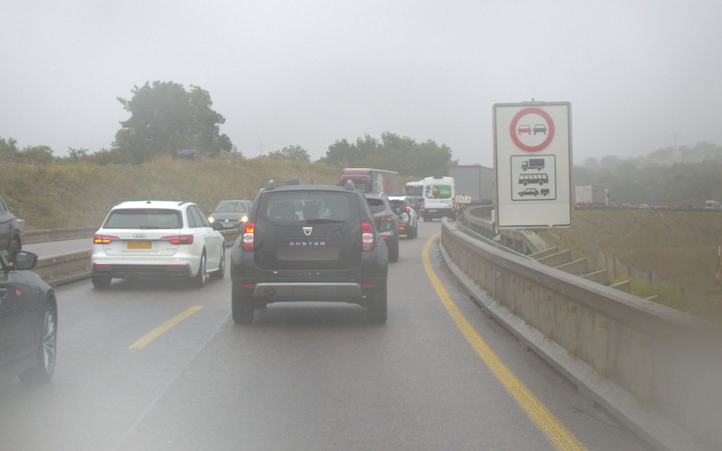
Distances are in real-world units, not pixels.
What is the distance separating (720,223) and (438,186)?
14.6ft

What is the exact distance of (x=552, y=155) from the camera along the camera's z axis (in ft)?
82.8

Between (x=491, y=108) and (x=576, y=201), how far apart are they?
6.54ft

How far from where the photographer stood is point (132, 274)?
2438 cm

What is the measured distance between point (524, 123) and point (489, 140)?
616 millimetres

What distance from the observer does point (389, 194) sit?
25.5 m

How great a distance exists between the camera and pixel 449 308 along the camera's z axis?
25325 mm

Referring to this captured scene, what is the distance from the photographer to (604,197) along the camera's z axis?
2519 centimetres

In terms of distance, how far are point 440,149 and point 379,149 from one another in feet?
3.24

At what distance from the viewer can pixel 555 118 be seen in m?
25.3

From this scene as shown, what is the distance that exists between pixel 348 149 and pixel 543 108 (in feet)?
10.5

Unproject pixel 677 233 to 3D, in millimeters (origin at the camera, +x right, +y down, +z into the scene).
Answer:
(5003, 132, 25001)

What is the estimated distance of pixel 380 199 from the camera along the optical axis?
25.5m

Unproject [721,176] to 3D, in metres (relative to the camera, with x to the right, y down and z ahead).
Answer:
(5.64, -0.77, 24.81)

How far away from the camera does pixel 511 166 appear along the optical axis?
2527 centimetres

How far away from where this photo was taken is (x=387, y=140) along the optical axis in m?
25.4

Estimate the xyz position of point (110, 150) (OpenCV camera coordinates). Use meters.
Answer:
(-3.85, -1.15, 24.26)

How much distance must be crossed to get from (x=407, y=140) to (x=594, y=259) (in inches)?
138
